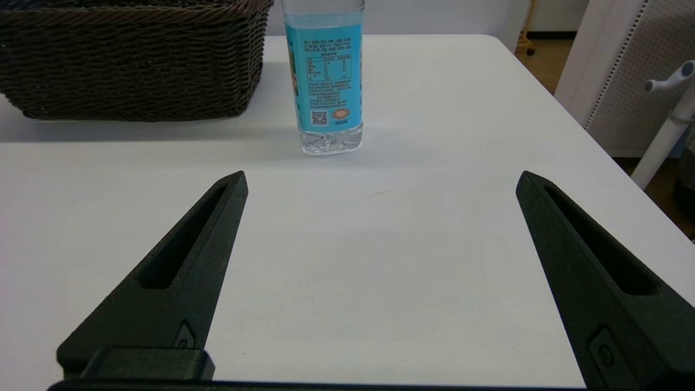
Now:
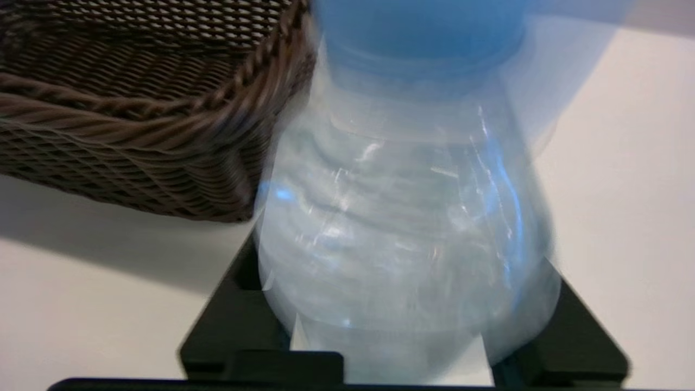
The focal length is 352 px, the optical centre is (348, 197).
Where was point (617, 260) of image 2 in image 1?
[443, 105]
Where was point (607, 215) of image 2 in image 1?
[438, 93]
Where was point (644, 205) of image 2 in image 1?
[457, 88]
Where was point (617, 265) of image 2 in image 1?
[443, 106]
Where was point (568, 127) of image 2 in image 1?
[416, 69]
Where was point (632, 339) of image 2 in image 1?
[451, 124]
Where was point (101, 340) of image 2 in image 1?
[163, 164]
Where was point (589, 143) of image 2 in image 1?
[428, 73]
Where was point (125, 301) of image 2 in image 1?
[172, 151]
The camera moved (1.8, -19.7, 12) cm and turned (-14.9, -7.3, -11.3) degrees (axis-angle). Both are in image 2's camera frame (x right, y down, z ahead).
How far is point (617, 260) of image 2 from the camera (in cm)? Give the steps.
Match in image 1: (443, 105)
Lens distortion: small
Corrected for the turn = (443, 105) rotated by (14.9, 7.3, 11.3) degrees = (535, 20)
Disparity in y = 20 - 260 = -240 px
Pixels from centre = 20 - 197 = -177 px
Depth = (focal length * move down - pixels from centre * move ahead) / disparity = (352 * (-19.7) - (-177) * 12) / (-240) = (-6934.4 - (-2124)) / (-240) = -4810.4 / (-240) = 20.0 cm
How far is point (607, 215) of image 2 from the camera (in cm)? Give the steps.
Match in image 1: (438, 93)
Lens distortion: small
Corrected for the turn = (438, 93) rotated by (14.9, 7.3, 11.3) degrees = (534, 4)
Disparity in y = 4 - 215 = -211 px
Pixels from centre = 4 - 197 = -193 px
Depth = (focal length * move down - pixels from centre * move ahead) / disparity = (352 * (-19.7) - (-193) * 12) / (-211) = (-6934.4 - (-2316)) / (-211) = -4618.4 / (-211) = 21.9 cm
